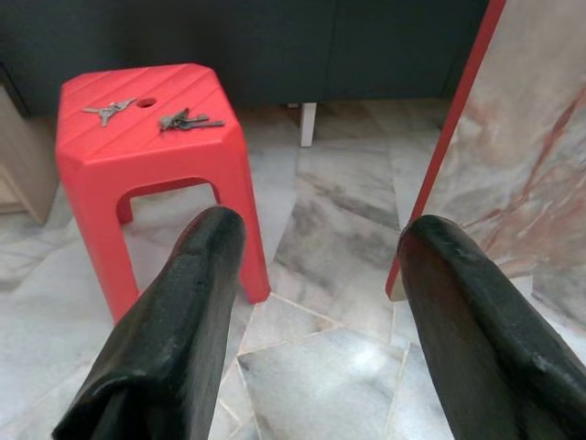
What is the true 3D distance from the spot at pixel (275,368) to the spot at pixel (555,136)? 63.5 cm
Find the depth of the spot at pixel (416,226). 9.7 cm
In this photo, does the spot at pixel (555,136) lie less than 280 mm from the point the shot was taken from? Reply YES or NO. NO
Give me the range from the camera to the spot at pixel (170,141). 53.8 cm
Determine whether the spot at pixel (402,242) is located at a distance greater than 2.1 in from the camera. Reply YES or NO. YES
